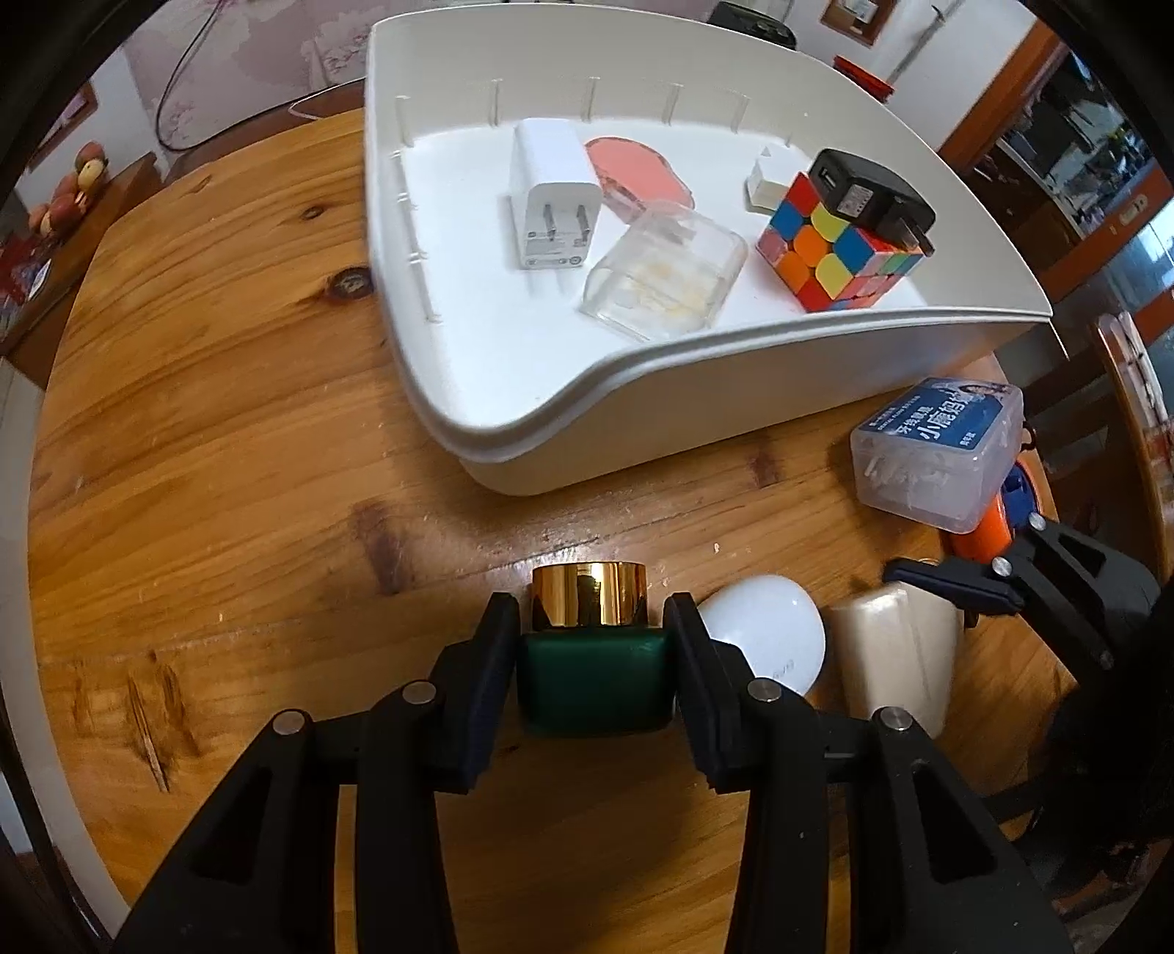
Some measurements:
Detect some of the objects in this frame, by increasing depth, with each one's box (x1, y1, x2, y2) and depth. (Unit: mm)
1. beige plastic object: [827, 583, 963, 738], 110 mm
2. clear plastic box: [850, 378, 1023, 534], 120 mm
3. white computer mouse: [699, 575, 825, 694], 121 mm
4. black power adapter: [809, 148, 936, 255], 121 mm
5. white power adapter: [511, 117, 602, 269], 132 mm
6. rubik's cube: [756, 173, 925, 312], 161 mm
7. pink oval object: [586, 136, 695, 223], 176 mm
8. clear plastic box: [581, 200, 748, 341], 178 mm
9. white power adapter: [745, 148, 795, 214], 189 mm

